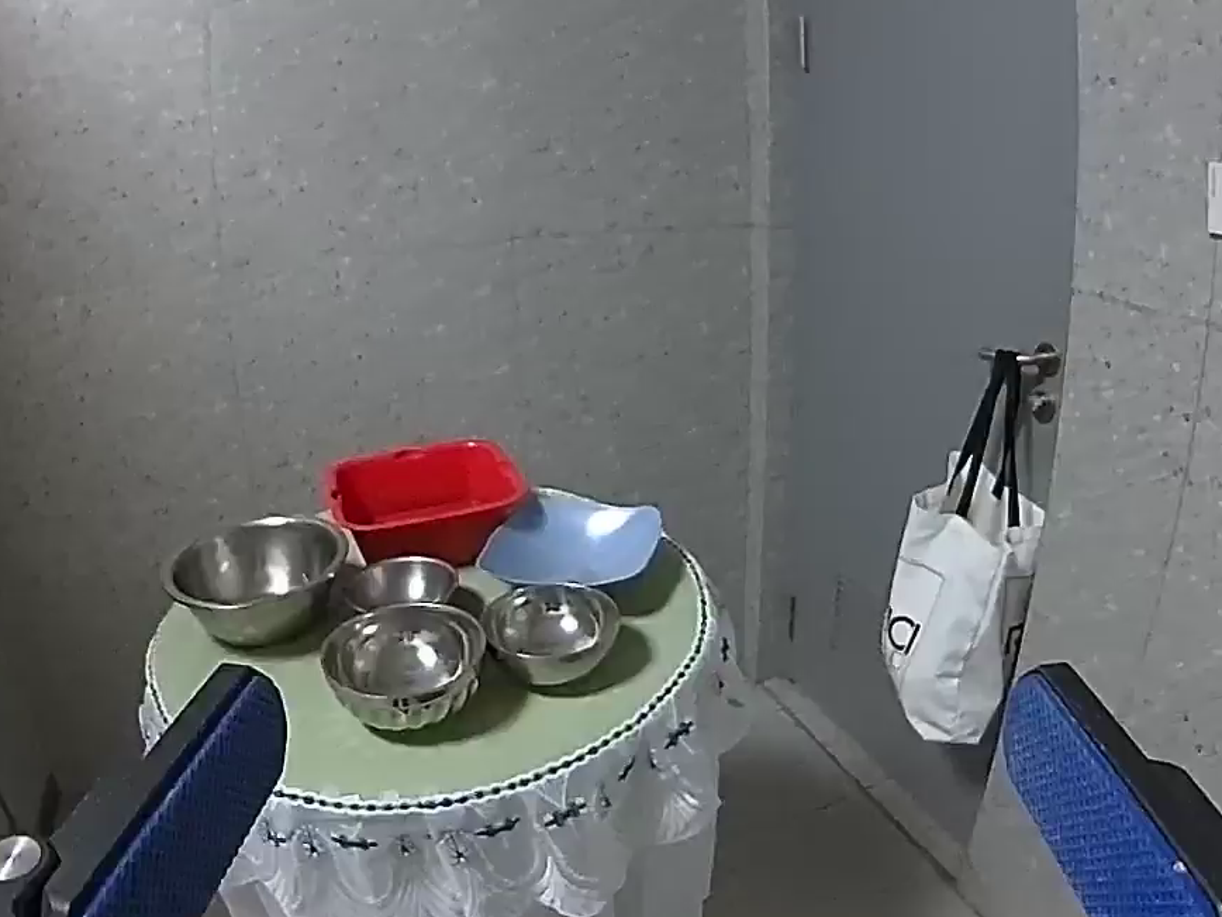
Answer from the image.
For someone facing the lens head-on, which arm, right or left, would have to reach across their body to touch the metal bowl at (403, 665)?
left
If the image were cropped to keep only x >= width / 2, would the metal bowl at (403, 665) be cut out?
yes
